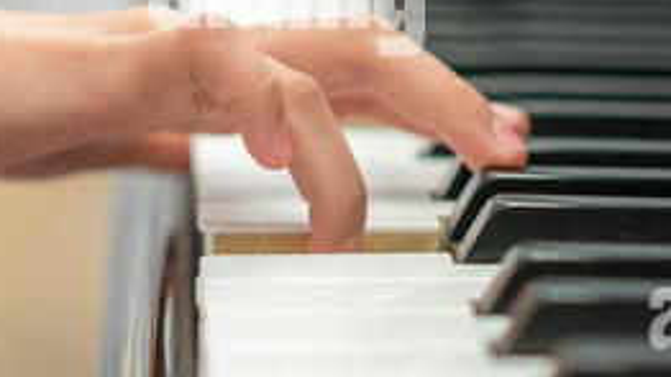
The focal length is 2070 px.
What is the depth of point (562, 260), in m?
0.353
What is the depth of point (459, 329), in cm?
35.0
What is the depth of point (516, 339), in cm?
33.9
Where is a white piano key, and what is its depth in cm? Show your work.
Position in the image: (336, 296)
Opposite edges: (198, 296), (482, 291)
Apparent span = √((482 − 198)² + (296 − 291)²) = 284 px
Actual span ≈ 5.0 cm
Distance from the camera = focal length × actual span ÷ apparent span = 2070 × 5.0 ÷ 284 = 36.4 cm
